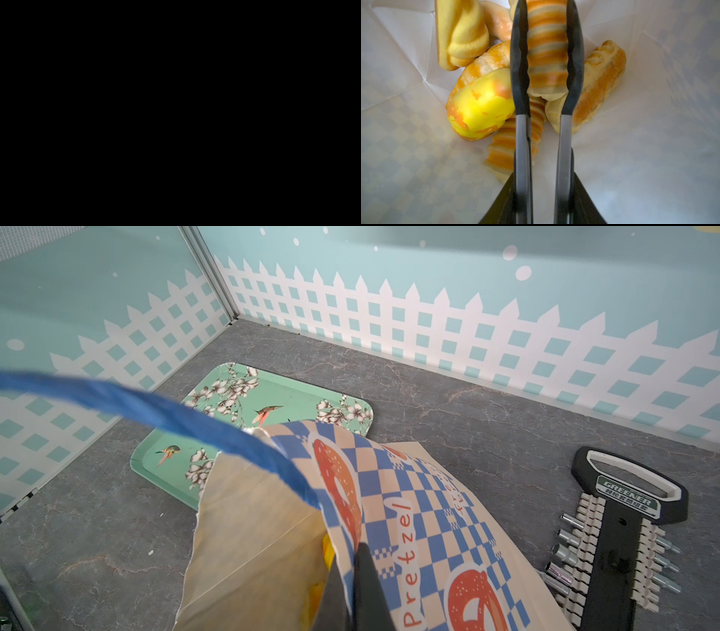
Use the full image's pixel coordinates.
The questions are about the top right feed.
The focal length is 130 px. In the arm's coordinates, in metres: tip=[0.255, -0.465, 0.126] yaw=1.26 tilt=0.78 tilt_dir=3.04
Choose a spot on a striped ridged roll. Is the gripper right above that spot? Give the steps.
Striped ridged roll: at (547, 58)
Where the gripper would land: (541, 180)
Offset right in the image ~ 0.007 m
Offset up in the image ~ 0.095 m
Image right, in the arm's axes = (cos(yaw), sin(yaw)) = (cos(1.26), sin(1.26)) = (0.306, 0.952)
Image up, in the arm's axes = (-sin(yaw), cos(yaw)) = (-0.952, 0.306)
Move = offset right * image right + offset up * image up = 0.007 * (0.306, 0.952) + 0.095 * (-0.952, 0.306) = (-0.088, 0.036) m
Goal = tip + move = (0.255, -0.465) + (-0.088, 0.036) = (0.167, -0.429) m
Length of the move = sqrt((-0.088)**2 + 0.036**2) = 0.095 m
Lined up (within 0.02 m)? 0.095 >= 0.02, so no
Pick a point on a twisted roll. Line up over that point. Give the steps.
Twisted roll: at (462, 35)
Where the gripper would land: (541, 180)
Offset right in the image ~ -0.084 m
Offset up in the image ~ 0.133 m
Image right, in the arm's axes = (cos(yaw), sin(yaw)) = (cos(1.26), sin(1.26)) = (0.306, 0.952)
Image up, in the arm's axes = (-sin(yaw), cos(yaw)) = (-0.952, 0.306)
Move = offset right * image right + offset up * image up = -0.084 * (0.306, 0.952) + 0.133 * (-0.952, 0.306) = (-0.152, -0.039) m
Goal = tip + move = (0.255, -0.465) + (-0.152, -0.039) = (0.103, -0.504) m
Length of the move = sqrt((-0.152)**2 + (-0.039)**2) = 0.157 m
Lined up before the move (within 0.02 m)? 0.157 >= 0.02, so no
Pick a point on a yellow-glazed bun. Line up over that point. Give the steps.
Yellow-glazed bun: at (481, 105)
Where the gripper would land: (541, 180)
Offset right in the image ~ -0.070 m
Offset up in the image ~ 0.066 m
Image right, in the arm's axes = (cos(yaw), sin(yaw)) = (cos(1.26), sin(1.26)) = (0.306, 0.952)
Image up, in the arm's axes = (-sin(yaw), cos(yaw)) = (-0.952, 0.306)
Move = offset right * image right + offset up * image up = -0.070 * (0.306, 0.952) + 0.066 * (-0.952, 0.306) = (-0.084, -0.046) m
Goal = tip + move = (0.255, -0.465) + (-0.084, -0.046) = (0.171, -0.511) m
Length of the move = sqrt((-0.084)**2 + (-0.046)**2) = 0.096 m
Lined up before the move (within 0.02 m)? 0.096 >= 0.02, so no
